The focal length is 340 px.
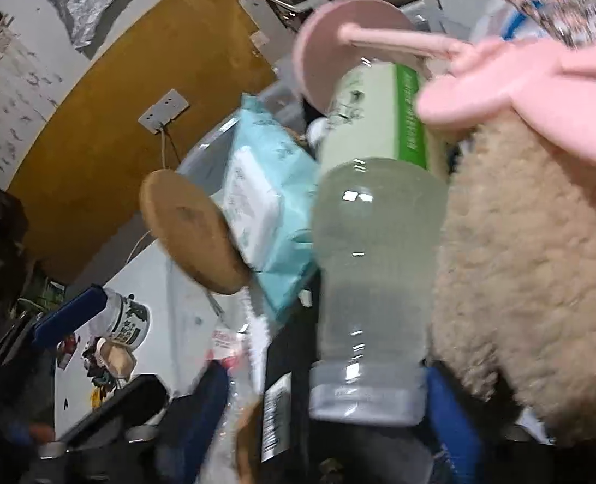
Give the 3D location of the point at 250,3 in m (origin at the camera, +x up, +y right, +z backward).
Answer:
(0.586, -0.130, -0.666)

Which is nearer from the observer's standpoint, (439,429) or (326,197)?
(439,429)

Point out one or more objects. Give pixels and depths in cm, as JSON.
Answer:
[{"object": "white can", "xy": [130, 325], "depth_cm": 50.6}, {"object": "black box", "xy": [305, 450], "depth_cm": 10.3}]

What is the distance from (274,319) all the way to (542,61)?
19.4 cm

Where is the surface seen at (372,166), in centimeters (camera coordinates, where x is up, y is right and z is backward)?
(3.1, 2.9, -13.1)

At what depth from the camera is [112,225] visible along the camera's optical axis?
128.8 centimetres

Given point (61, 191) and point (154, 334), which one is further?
point (61, 191)

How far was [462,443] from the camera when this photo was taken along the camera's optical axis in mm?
67

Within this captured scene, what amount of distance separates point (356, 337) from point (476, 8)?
0.512 metres

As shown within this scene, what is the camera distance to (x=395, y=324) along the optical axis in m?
0.112

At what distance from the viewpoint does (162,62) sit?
2.926 feet

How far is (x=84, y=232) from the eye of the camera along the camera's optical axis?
4.148 ft

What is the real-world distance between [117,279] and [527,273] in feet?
2.568

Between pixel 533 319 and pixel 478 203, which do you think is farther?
pixel 478 203

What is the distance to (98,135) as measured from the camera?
39.42 inches

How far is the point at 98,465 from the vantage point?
62mm

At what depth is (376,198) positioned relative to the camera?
129 mm

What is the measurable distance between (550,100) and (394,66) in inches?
4.41
